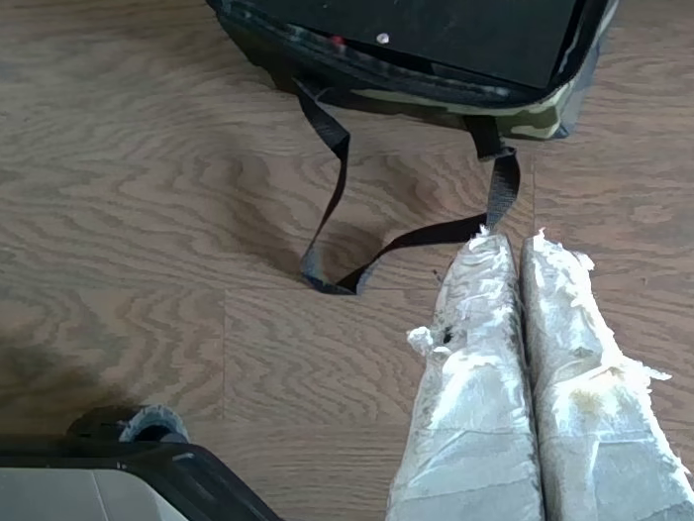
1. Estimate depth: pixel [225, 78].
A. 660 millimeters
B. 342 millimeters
A
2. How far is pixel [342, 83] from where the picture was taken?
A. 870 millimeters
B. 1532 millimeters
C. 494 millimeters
C
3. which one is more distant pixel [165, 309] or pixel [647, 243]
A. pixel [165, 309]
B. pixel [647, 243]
A
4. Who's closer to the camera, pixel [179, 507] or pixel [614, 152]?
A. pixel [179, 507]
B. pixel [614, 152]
A
